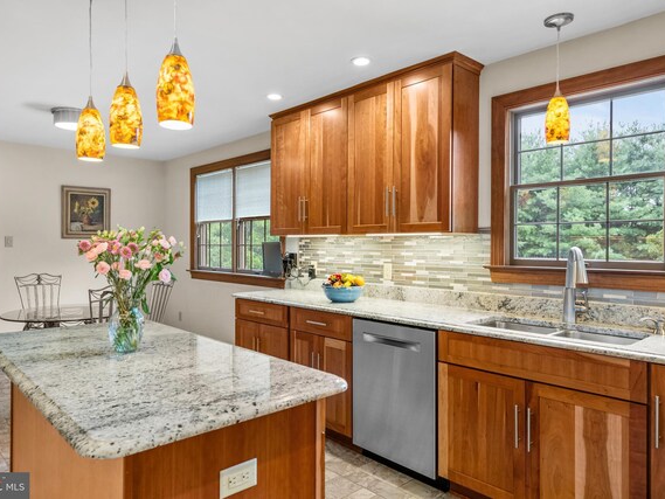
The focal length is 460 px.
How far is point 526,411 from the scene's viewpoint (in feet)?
7.19

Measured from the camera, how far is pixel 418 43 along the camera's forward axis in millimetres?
2733

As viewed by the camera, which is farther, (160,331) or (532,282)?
(532,282)

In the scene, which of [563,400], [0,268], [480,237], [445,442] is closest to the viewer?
[563,400]

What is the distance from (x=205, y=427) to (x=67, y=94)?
11.6 feet

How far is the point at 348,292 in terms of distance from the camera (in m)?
3.30

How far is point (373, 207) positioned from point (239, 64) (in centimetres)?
132

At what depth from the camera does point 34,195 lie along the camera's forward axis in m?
5.59

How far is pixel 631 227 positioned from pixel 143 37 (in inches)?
115

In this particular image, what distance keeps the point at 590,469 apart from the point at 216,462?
1.65 m

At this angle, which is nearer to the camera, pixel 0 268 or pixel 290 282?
pixel 290 282

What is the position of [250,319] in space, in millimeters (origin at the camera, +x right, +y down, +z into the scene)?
(-679, 581, 3826)

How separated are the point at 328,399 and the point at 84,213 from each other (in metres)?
4.55

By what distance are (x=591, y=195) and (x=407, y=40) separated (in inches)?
54.3

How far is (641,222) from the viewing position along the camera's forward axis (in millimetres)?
2487

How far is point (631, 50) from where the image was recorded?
2.46 meters

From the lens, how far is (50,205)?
5.71 metres

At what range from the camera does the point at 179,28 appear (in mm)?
2535

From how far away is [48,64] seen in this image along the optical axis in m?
3.04

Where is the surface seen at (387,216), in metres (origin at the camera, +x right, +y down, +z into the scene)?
(0.37, -0.22, 3.16)

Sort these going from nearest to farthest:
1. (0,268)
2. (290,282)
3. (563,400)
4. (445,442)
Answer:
(563,400), (445,442), (290,282), (0,268)

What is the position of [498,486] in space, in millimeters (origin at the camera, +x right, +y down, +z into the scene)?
(816, 1169, 2301)

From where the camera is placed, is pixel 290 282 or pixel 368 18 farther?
pixel 290 282
